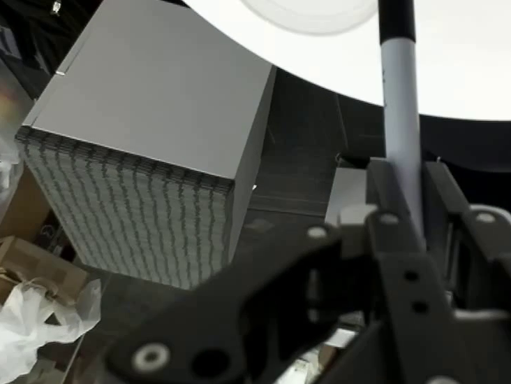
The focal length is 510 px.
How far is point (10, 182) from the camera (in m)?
2.081
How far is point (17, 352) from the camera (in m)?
2.206
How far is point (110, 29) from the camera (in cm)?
131.1
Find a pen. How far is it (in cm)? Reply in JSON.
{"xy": [398, 76], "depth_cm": 16.6}
